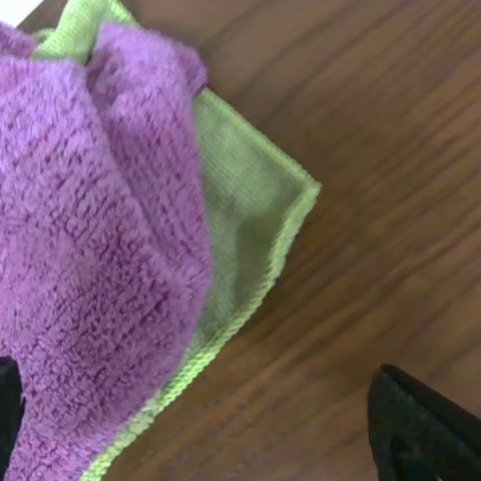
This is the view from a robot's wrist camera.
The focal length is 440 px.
- Give the two-axis move, ignoring depth, that centers the gripper on the purple cloth located at x=23, y=251.
- Left: 1.9 in, then up: 0.6 in
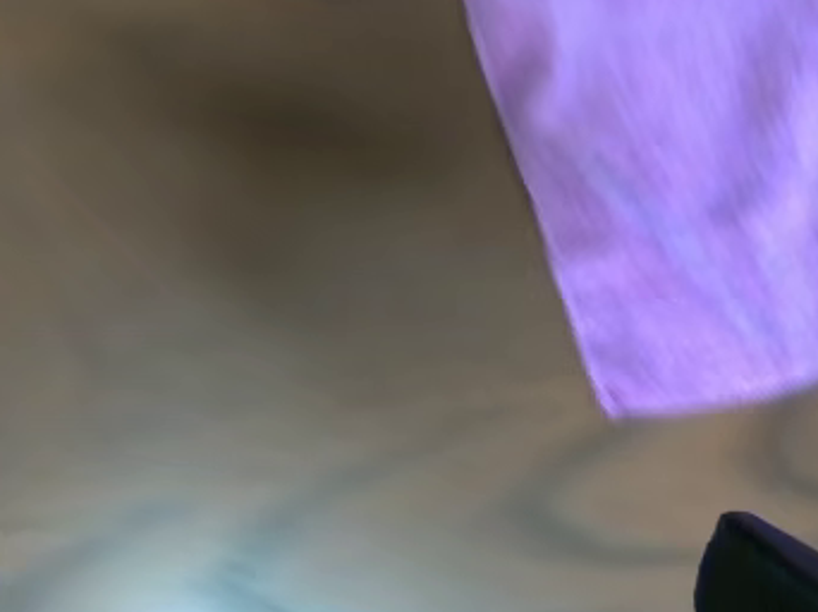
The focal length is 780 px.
- Give the two-axis move, ignoring depth, that centers the gripper on the purple cloth located at x=788, y=15.
- Right: 7.3 in, then up: 1.1 in
